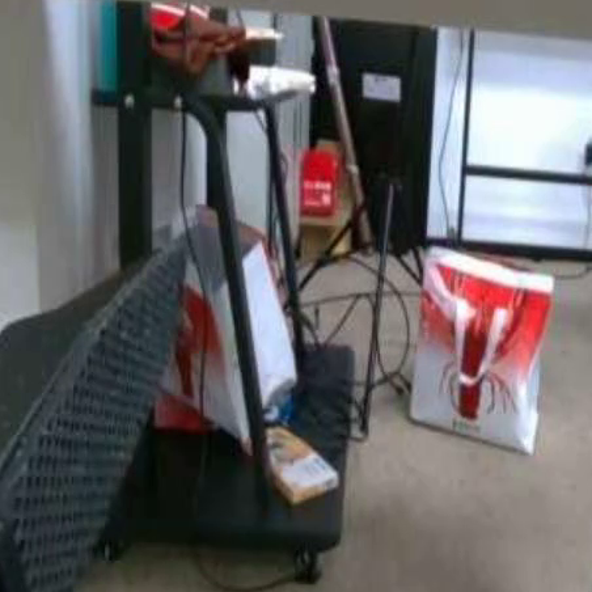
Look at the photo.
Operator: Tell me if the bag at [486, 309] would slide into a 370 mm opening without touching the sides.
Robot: yes
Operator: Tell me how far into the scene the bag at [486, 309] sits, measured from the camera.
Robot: Close to 141.3 cm.
